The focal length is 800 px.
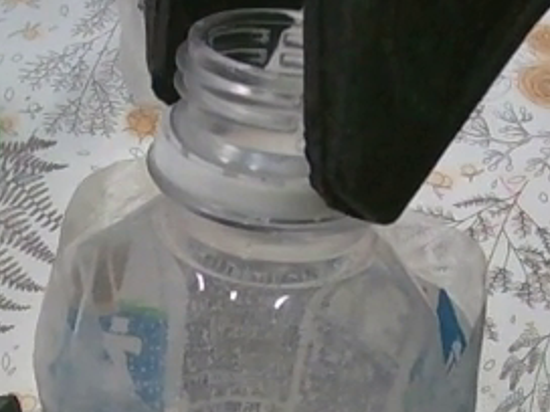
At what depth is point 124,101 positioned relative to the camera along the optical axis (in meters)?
0.469

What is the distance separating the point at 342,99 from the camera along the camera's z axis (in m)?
0.082

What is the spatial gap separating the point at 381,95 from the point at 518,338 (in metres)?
0.322

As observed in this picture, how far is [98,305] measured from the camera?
97 mm

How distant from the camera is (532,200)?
0.434 m

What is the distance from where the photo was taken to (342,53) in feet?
0.262

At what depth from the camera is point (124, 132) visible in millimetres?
453

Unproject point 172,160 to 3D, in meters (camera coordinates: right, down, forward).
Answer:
(-0.012, -0.005, 0.096)

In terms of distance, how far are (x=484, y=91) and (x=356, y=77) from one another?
1.9cm

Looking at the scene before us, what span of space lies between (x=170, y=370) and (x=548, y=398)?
307 mm

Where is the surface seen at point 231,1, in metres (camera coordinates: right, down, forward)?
(-0.006, -0.025, 0.103)

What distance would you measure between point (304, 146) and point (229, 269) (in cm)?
1.7

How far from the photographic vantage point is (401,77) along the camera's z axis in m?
0.083

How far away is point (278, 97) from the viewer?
9.0 cm

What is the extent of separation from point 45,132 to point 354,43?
1.301 ft

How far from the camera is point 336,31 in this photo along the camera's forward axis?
7.9 cm

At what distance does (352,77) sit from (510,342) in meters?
0.323

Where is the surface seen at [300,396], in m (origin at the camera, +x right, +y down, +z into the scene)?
(0.003, 0.022, 0.091)
